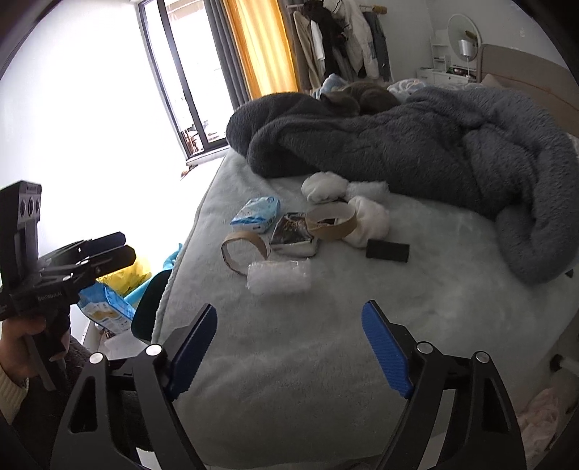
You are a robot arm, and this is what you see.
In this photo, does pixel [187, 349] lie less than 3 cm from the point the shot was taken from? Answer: no
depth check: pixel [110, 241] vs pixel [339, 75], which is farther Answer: pixel [339, 75]
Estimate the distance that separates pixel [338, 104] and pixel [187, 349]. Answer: about 58.3 cm
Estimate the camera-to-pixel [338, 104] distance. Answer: about 47.1 cm
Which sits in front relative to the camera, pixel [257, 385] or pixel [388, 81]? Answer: pixel [257, 385]
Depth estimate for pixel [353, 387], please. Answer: about 14.2 cm
